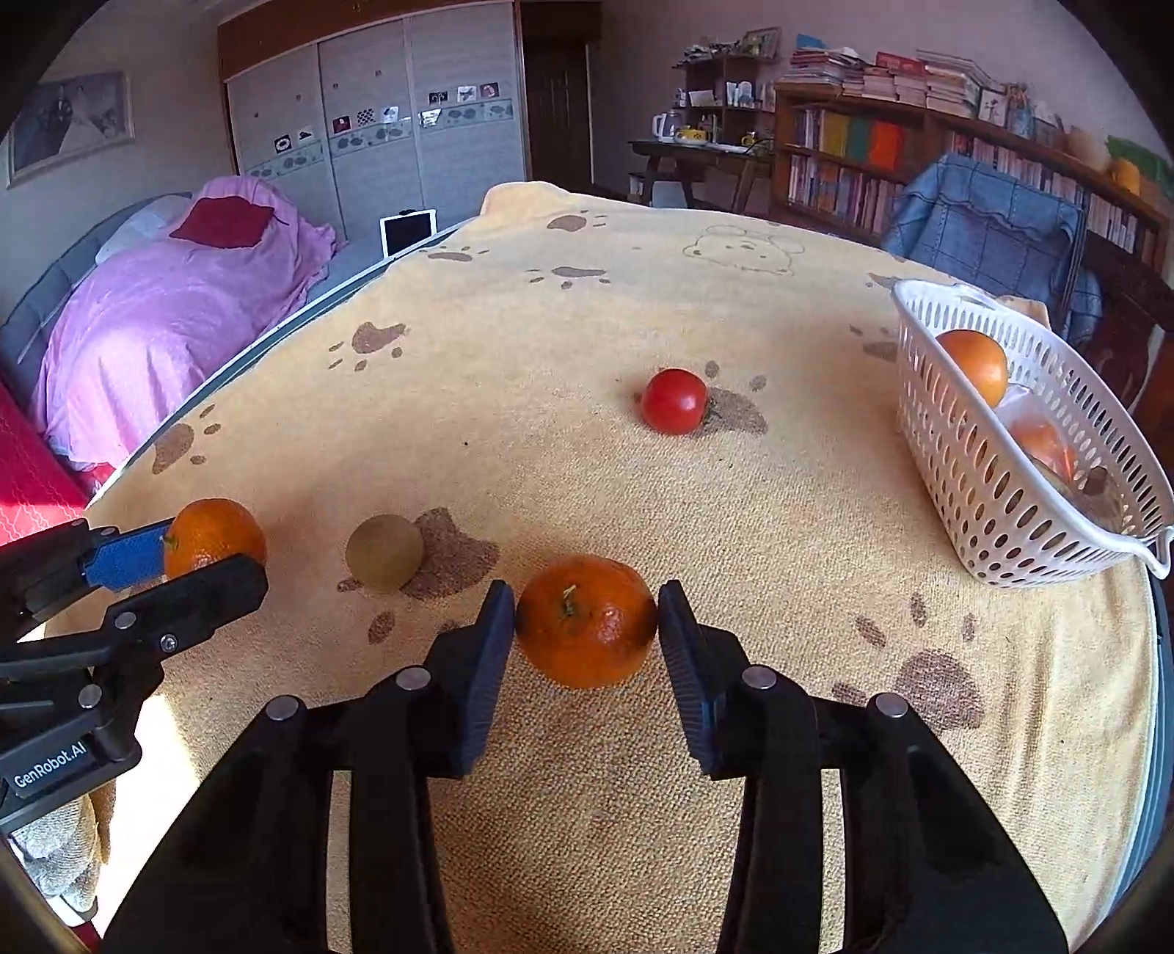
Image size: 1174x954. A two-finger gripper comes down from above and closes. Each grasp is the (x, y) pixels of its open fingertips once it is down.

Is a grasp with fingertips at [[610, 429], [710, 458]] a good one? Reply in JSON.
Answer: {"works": false, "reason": "misses"}

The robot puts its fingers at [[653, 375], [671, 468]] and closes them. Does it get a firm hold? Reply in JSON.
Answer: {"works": true}

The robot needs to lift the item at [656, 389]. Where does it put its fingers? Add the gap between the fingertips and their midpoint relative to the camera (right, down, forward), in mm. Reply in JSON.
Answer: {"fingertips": [[627, 402], [721, 428]], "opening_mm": 45, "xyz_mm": [41, -30, 200]}

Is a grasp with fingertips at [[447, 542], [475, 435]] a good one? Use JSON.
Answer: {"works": false, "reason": "misses"}

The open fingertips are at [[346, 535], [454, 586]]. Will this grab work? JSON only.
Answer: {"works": true}

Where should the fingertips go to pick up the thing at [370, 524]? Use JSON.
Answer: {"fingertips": [[336, 602], [446, 523]]}

